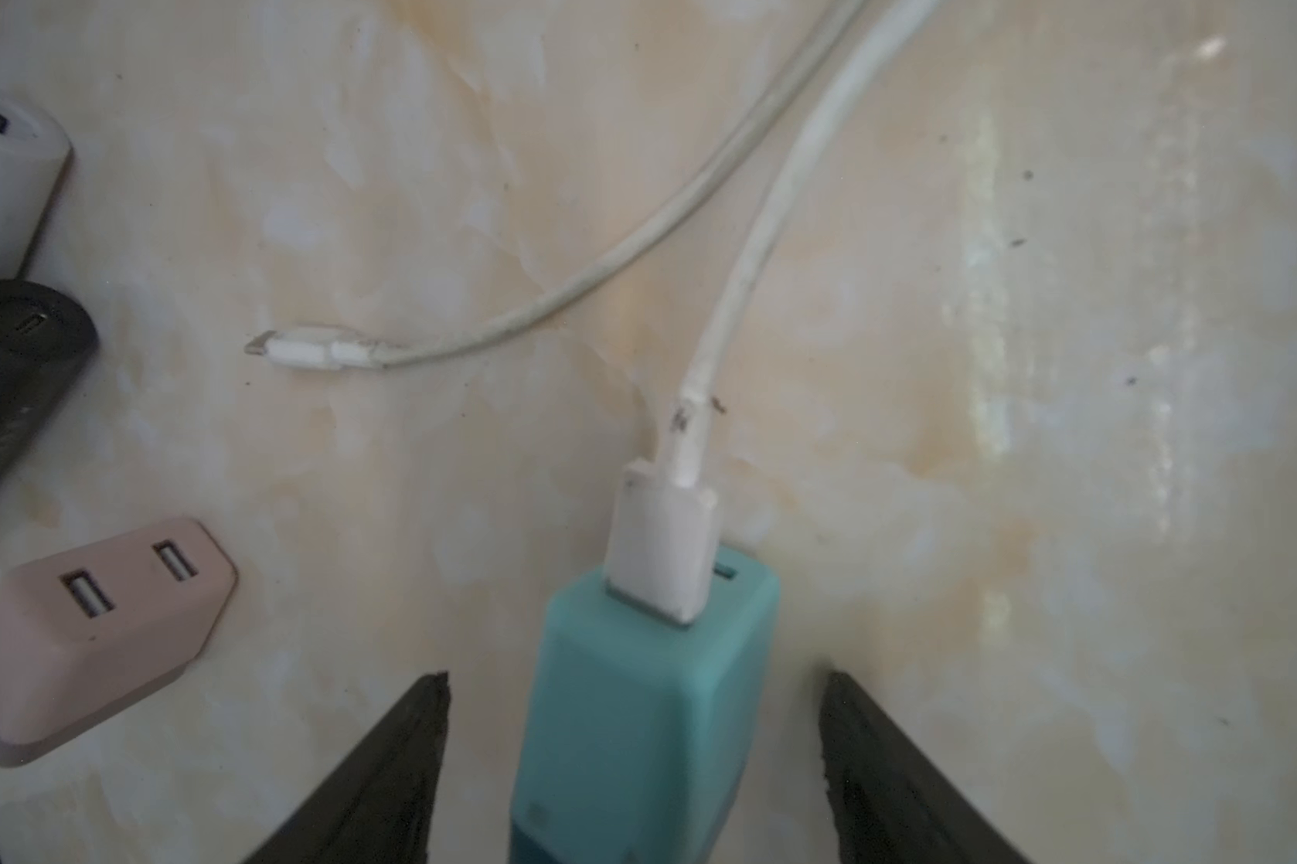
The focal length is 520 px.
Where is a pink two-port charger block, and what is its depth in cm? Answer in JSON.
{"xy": [95, 640], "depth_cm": 12.2}
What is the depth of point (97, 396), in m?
0.156
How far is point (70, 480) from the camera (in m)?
0.166
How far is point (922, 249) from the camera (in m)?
0.083
